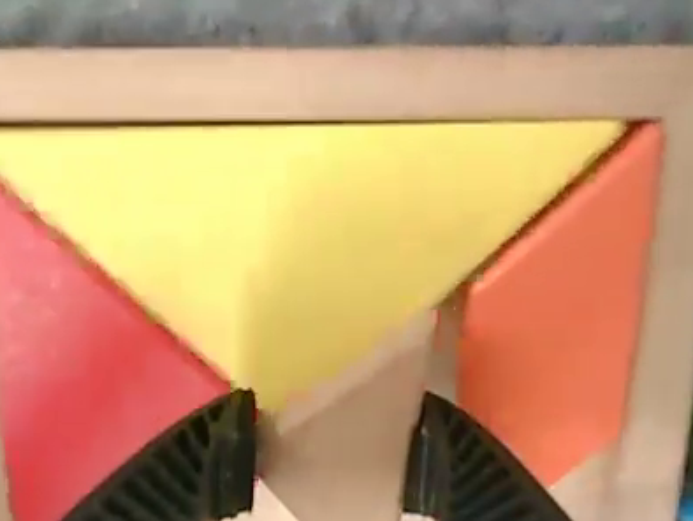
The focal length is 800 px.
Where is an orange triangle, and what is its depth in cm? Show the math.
Position in the image: (554, 330)
Edge pixels: (467, 285), (641, 311)
Apparent size = sqrt((641 - 467)**2 + (311 - 285)**2) = 176 px
Real size ~ 2.7 cm
Distance = focal length * real size / apparent size = 800 * 2.7 / 176 = 12.3 cm
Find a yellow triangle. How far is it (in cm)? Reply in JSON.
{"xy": [291, 226], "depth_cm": 12.1}
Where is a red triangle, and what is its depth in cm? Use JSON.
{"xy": [62, 351], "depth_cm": 13.0}
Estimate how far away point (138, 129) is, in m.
0.118
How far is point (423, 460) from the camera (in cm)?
11.9
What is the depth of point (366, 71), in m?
0.113
